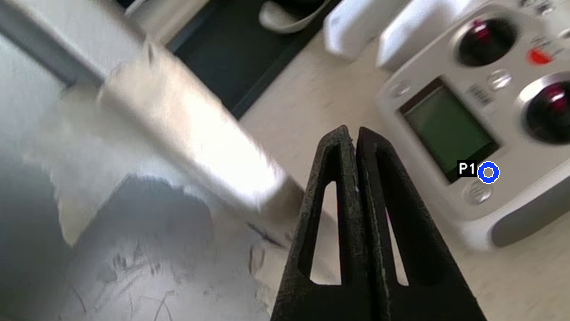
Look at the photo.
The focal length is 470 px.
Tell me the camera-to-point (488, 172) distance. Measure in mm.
310 millimeters
